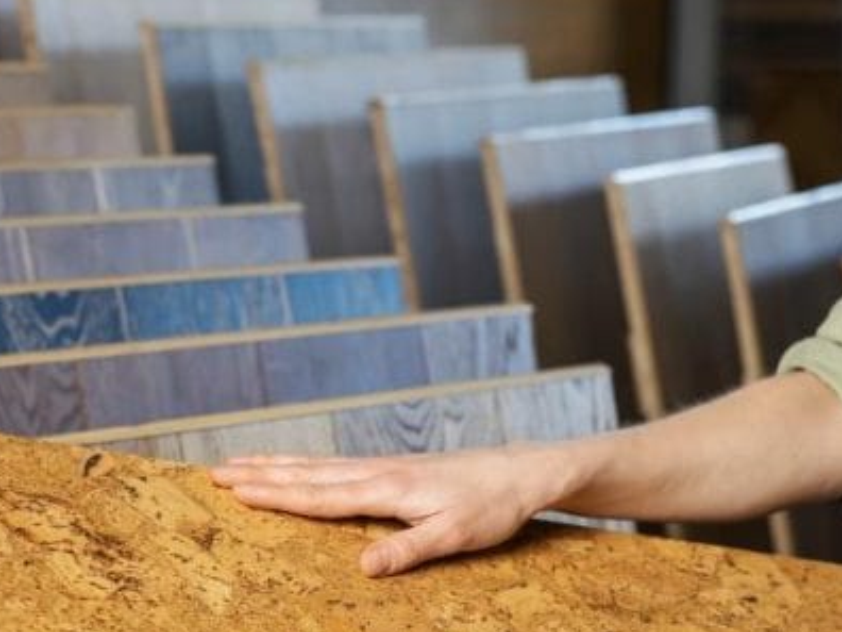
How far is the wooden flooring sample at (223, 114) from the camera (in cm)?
336.7
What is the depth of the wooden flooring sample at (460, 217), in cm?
309.6
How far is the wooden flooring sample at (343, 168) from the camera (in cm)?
315.4
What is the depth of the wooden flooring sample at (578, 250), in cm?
305.9
